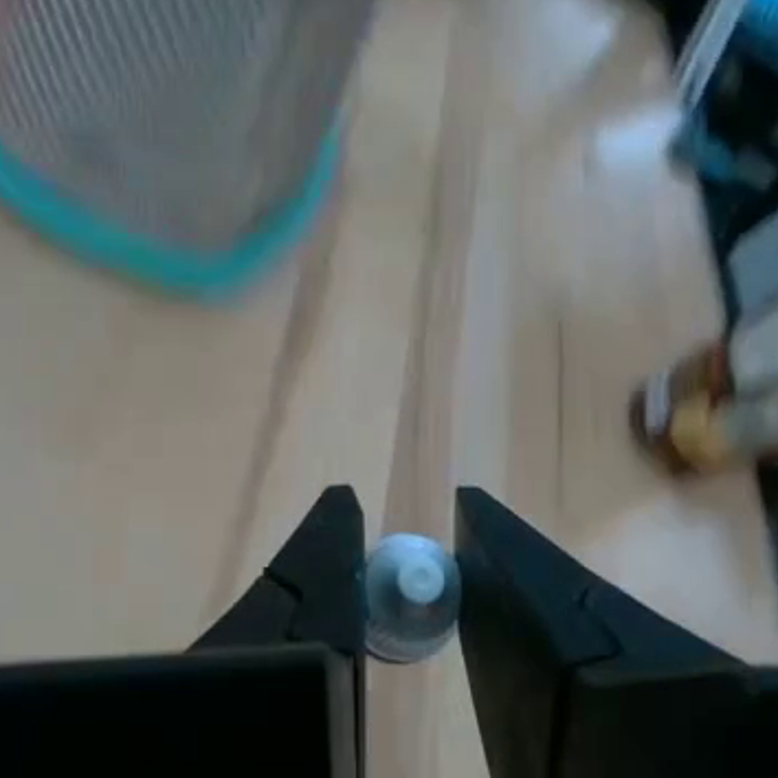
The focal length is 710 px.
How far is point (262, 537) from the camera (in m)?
0.214
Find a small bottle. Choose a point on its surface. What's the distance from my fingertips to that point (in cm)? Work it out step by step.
Where the fingertips would meet: at (410, 514), depth: about 11.0 cm
Small bottle: at (409, 572), depth: about 8.7 cm
Forward = object depth - fingertip depth = 8.7 - 11.0 = -2.3 cm
Right of the fingertips: about -0.2 cm
Down from the fingertips: about 0.3 cm
Total distance = sqrt(forward^2 + right^2 + down^2) = sqrt((-2.3)^2 + (-0.2)^2 + 0.3^2) = 2.3 cm
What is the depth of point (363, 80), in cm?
36.2
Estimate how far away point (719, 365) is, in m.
0.288
